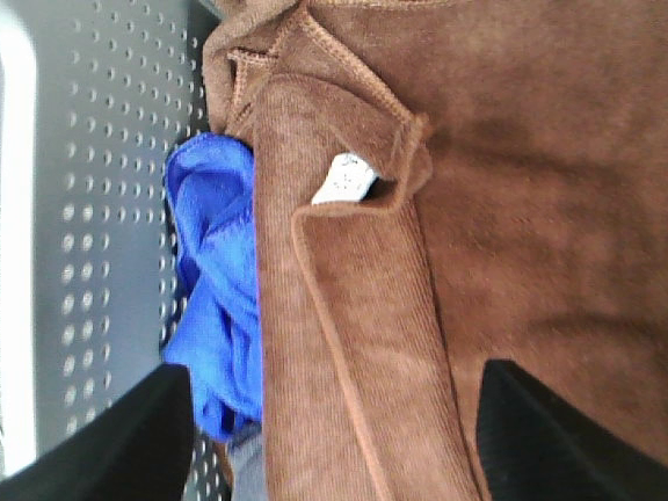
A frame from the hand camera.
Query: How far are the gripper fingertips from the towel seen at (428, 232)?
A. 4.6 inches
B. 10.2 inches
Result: A
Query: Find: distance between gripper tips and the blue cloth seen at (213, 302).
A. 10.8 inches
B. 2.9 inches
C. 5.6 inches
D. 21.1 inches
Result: C
